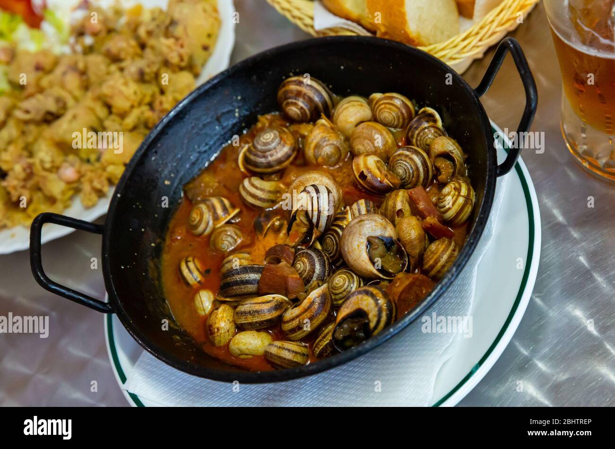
- is the point at (x=112, y=117) more distant from the lens than the cooked snail at pixel (x=363, y=316)
= yes
- the depth at the striped snail shell at pixel (x=362, y=246) (cm)?
= 42.9
- Find the distance between the point at (x=355, y=380) and the striped snail shell at pixel (x=362, y=246). [cm]
= 6.4
- Range to the white paper napkin at pixel (x=346, y=382) (cm)?
= 42.7
- From this vantage point, how far off is the pan handle at pixel (x=527, y=85) (cm)?
= 40.8
- Depth of the white ceramic plate at pixel (x=485, y=313) from the viewer (cm)?
= 42.9
- What is the depth value of the point at (x=380, y=267) (cm)?
= 43.7
- Find the distance between the white paper napkin at pixel (x=346, y=382) and the pan handle at pixel (x=527, y=85). [cm]
= 16.3
